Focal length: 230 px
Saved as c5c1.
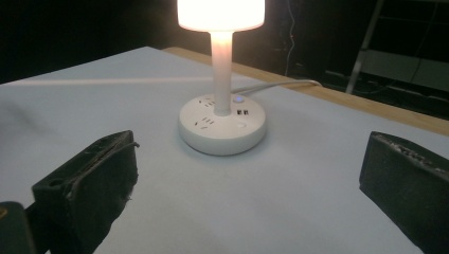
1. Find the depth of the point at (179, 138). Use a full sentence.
From where the picture was taken, the point at (179, 138) is about 0.308 metres away.
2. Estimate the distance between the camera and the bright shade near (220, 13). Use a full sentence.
In camera coordinates, the bright shade near (220, 13) has a depth of 0.209 metres.
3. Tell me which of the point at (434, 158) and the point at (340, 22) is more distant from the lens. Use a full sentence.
For the point at (434, 158) versus the point at (340, 22), the deeper object is the point at (340, 22).
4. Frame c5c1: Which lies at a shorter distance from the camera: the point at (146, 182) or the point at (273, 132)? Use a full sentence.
Depth-wise, of the point at (146, 182) and the point at (273, 132), the nearer is the point at (146, 182).
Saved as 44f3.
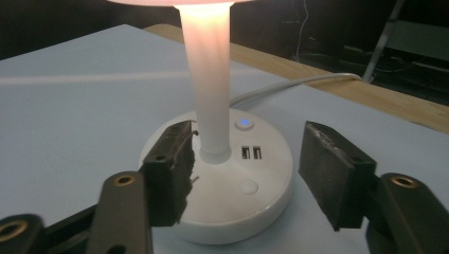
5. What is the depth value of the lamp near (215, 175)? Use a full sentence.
Relative to the camera, the lamp near (215, 175) sits at a depth of 0.158 metres.
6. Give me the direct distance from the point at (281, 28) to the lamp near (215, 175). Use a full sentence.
The real-world distance between the point at (281, 28) and the lamp near (215, 175) is approximately 1.662 metres.
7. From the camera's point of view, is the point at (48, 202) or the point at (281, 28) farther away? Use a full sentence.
Out of the point at (281, 28) and the point at (48, 202), the one further from the camera is the point at (281, 28).
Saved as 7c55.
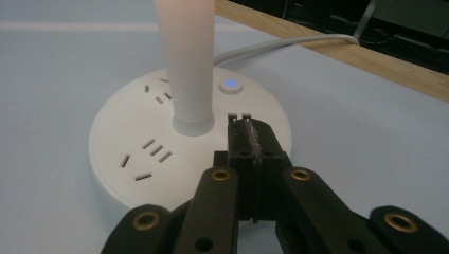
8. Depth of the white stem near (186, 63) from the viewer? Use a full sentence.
From the viewpoint of this photo, the white stem near (186, 63) is 0.094 metres away.
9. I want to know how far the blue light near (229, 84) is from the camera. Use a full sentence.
The blue light near (229, 84) has a depth from the camera of 0.155 metres.
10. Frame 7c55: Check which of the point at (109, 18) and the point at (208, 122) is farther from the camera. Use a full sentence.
Of the two, the point at (109, 18) and the point at (208, 122), the farther is the point at (109, 18).
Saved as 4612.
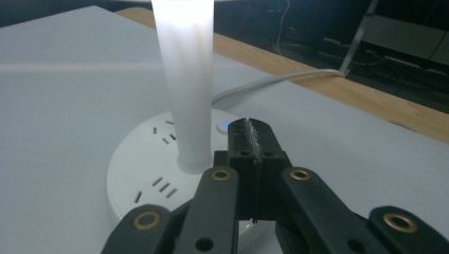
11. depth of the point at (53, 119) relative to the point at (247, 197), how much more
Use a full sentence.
Along the optical axis, the point at (53, 119) is offset behind the point at (247, 197) by 0.145 metres.
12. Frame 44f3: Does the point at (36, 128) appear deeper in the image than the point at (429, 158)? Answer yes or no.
Yes
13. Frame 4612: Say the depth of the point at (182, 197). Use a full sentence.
Looking through the camera, the point at (182, 197) is about 0.138 metres away.
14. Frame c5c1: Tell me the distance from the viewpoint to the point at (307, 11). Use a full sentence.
The camera is separated from the point at (307, 11) by 1.572 metres.
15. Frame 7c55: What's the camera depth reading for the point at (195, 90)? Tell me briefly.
The point at (195, 90) is at a depth of 0.106 metres.
